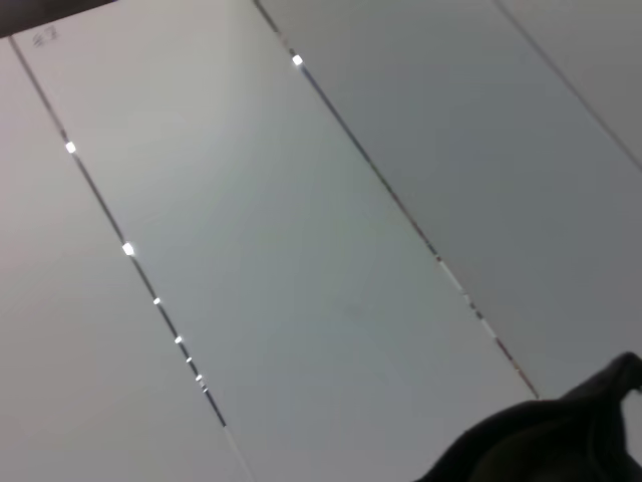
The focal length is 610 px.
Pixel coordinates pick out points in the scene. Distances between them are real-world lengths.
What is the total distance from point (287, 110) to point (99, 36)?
0.999 feet

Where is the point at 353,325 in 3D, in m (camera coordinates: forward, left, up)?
(0.844, -0.036, -0.116)

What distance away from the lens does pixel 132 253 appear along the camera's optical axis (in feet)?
2.73

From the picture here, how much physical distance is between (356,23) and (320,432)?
62.6cm

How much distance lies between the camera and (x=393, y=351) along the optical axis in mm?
840

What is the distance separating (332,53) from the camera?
96.0 cm

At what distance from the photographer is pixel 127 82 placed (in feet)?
2.99

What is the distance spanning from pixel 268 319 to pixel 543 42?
63.7cm

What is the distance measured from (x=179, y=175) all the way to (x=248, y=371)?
29.7cm

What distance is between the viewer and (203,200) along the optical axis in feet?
2.85

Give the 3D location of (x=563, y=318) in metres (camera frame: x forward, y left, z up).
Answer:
(0.855, -0.329, -0.107)

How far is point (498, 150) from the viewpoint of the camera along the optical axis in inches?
36.65

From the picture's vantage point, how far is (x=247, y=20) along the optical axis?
3.231ft

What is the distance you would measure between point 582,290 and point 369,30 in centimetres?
51.3

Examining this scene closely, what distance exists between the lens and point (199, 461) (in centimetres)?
75.9

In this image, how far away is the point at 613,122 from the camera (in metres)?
0.97

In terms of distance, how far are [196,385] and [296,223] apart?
10.32 inches

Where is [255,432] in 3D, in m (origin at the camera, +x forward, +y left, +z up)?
(0.779, 0.093, -0.242)

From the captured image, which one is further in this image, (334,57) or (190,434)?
(334,57)
